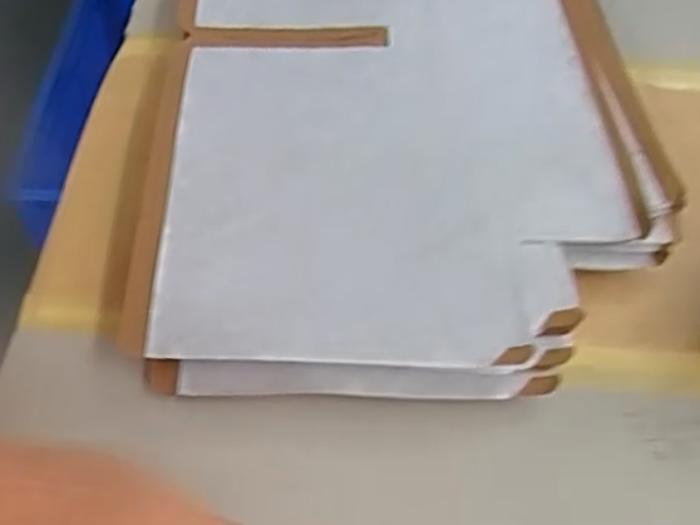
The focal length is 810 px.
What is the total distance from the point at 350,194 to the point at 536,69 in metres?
0.115

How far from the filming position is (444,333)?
0.286 meters

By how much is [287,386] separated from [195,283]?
0.164 feet

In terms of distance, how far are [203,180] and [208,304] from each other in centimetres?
6.0

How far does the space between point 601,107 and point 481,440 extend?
16.4 cm

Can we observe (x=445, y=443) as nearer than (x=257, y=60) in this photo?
Yes

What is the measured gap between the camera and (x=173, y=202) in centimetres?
31.1

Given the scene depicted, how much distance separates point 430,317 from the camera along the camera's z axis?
0.949ft

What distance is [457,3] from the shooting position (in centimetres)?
39.8

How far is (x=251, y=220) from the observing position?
0.308 m

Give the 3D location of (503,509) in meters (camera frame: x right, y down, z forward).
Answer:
(0.049, 0.080, 0.271)

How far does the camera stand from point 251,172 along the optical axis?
1.063 ft

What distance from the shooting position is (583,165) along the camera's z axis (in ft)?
1.100

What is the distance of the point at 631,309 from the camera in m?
0.323

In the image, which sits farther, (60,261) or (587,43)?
(587,43)

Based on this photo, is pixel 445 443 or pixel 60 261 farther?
pixel 60 261

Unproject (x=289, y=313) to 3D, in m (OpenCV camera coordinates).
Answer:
(-0.022, 0.018, 0.284)

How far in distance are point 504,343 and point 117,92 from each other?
0.746ft

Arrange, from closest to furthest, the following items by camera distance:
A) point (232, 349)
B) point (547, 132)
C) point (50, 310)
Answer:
point (232, 349) → point (50, 310) → point (547, 132)

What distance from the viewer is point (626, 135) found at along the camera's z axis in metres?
0.348

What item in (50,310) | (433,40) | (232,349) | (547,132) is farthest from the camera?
(433,40)

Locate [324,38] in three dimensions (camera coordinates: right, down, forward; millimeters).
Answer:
(-12, -106, 378)
